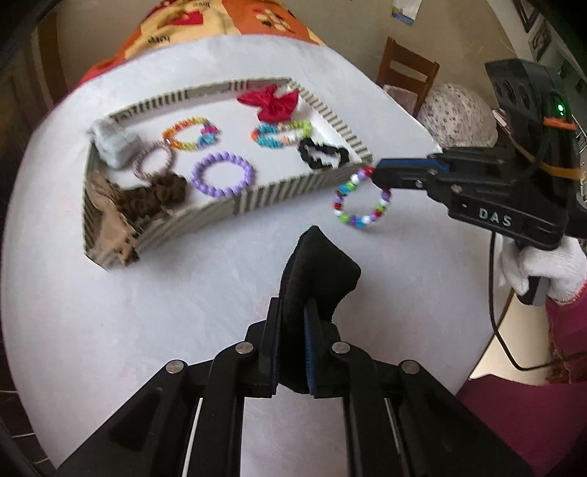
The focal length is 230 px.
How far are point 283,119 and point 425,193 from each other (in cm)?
25.1

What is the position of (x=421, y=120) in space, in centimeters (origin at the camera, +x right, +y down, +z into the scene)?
(80.1, -78.1, 108.6)

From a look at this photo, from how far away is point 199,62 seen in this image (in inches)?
11.45

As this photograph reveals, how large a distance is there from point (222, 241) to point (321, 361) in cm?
15.7

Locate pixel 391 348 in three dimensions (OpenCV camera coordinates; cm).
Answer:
(10.0, 10.5, 19.8)

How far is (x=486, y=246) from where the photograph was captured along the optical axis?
32.3cm

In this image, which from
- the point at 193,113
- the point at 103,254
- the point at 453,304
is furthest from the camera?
the point at 193,113

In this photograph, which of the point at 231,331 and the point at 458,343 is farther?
the point at 458,343

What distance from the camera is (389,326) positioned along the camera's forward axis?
207 millimetres

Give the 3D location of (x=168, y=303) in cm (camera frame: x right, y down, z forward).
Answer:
(-10.7, 5.0, 16.9)

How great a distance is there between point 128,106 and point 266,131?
0.703 feet

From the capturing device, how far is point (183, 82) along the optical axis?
28.2 cm

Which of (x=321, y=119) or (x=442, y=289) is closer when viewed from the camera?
(x=442, y=289)

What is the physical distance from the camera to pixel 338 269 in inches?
5.61

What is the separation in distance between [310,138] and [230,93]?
0.166 m

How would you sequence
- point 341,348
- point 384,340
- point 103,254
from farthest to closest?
point 384,340 → point 103,254 → point 341,348

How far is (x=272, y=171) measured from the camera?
9.95 inches

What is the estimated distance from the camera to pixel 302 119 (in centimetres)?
31.5

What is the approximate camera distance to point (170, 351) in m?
0.152

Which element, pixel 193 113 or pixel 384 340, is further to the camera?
pixel 193 113

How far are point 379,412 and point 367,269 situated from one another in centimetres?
19.2

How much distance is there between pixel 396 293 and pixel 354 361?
7.07 inches

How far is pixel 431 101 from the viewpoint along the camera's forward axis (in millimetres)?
985
